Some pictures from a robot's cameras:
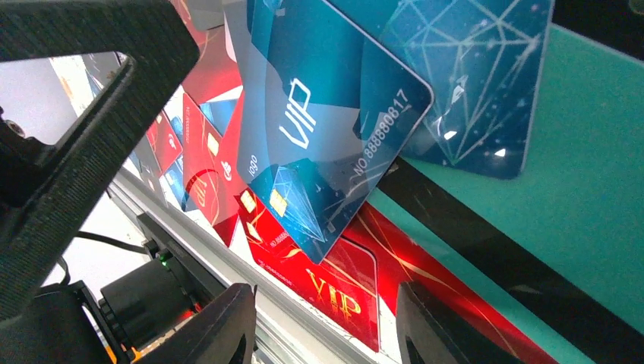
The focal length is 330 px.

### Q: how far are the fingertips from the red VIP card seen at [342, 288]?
2.9 centimetres

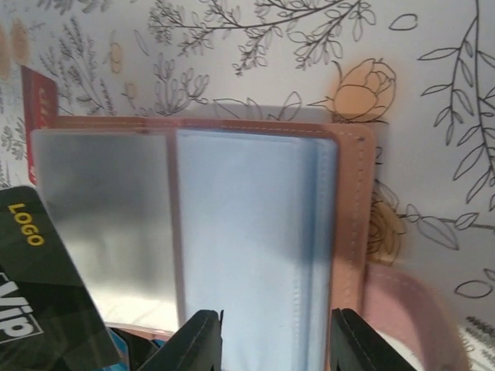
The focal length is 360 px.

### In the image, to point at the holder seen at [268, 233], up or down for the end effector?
up

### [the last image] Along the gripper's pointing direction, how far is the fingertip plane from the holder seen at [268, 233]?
3.1 centimetres

